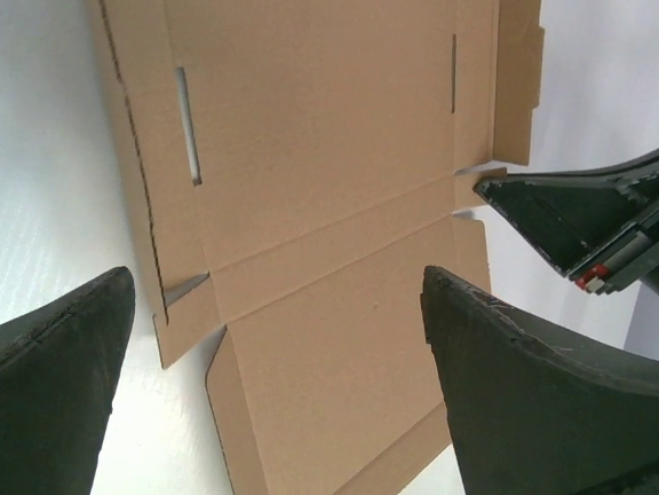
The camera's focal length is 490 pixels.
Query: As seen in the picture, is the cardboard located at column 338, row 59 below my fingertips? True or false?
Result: False.
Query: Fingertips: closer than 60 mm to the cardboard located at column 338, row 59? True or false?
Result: False.
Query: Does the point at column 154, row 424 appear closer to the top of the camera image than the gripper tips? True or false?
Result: False.
